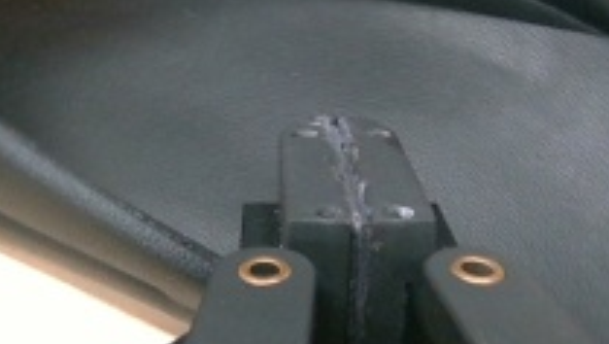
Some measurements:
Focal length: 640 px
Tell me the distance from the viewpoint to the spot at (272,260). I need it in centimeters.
About 8 cm

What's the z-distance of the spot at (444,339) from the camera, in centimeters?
About 7 cm

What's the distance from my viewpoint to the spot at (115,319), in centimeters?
About 14 cm

